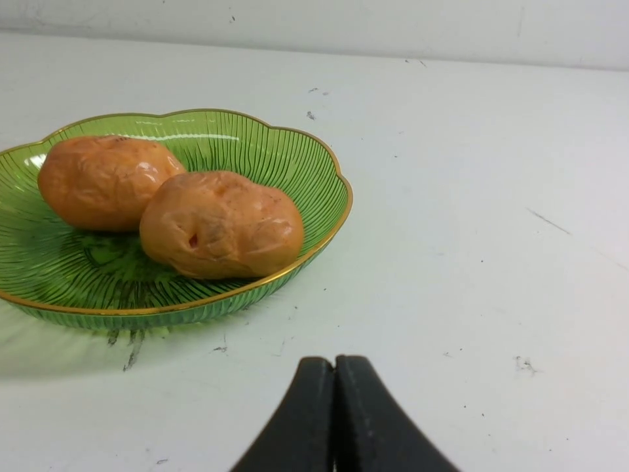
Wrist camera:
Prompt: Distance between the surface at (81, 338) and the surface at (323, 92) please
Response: 15.8 in

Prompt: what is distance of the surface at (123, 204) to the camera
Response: 14.4 in

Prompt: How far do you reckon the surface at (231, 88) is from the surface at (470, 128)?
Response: 10.0 in

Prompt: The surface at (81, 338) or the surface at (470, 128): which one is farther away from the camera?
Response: the surface at (470, 128)

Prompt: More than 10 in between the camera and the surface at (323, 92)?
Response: yes

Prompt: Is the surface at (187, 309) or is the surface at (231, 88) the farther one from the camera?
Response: the surface at (231, 88)

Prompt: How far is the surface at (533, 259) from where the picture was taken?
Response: 15.5 in

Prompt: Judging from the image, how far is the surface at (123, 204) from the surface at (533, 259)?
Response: 10.4 in

